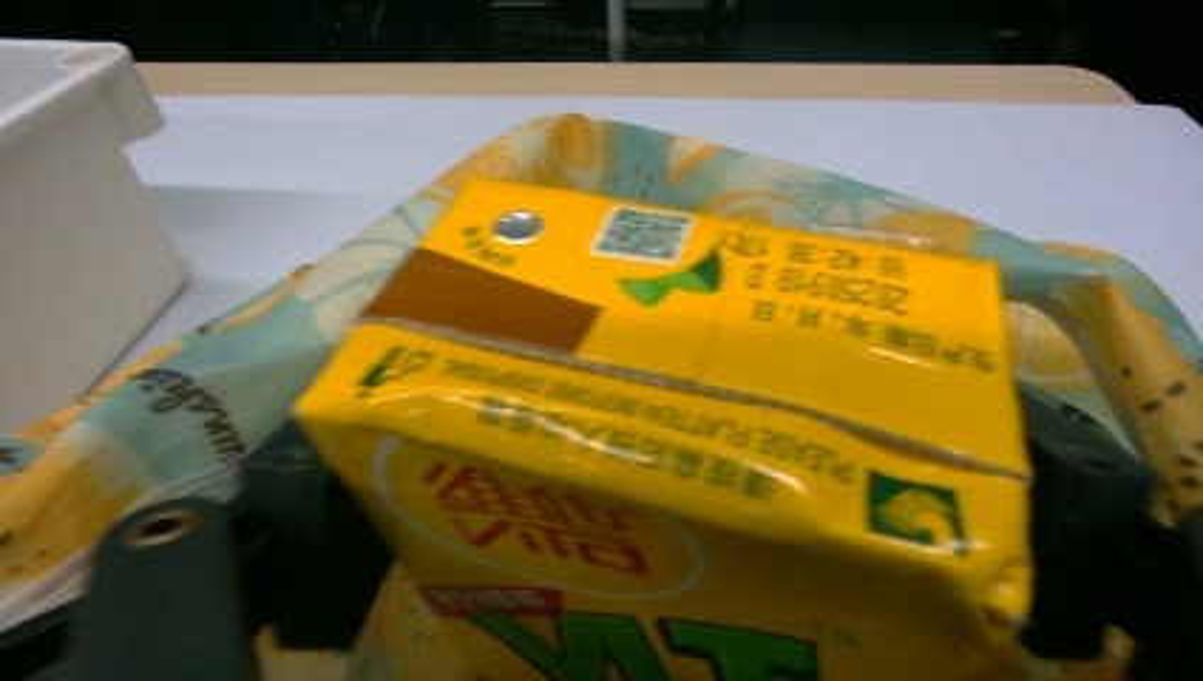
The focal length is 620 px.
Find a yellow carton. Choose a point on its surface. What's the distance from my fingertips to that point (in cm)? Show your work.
Where the fingertips would meet: pixel (648, 387), depth: about 11.2 cm
Yellow carton: pixel (656, 412), depth: about 5.7 cm
Ahead = object depth - fingertip depth = 5.7 - 11.2 = -5.5 cm
Right of the fingertips: about -0.4 cm
Down from the fingertips: about -0.2 cm
Straight-line distance = sqrt(ahead^2 + right^2 + down^2) = sqrt((-5.5)^2 + (-0.4)^2 + (-0.2)^2) = 5.5 cm
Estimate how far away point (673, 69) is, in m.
0.387
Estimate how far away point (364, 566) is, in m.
0.072
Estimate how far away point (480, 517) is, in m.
0.065
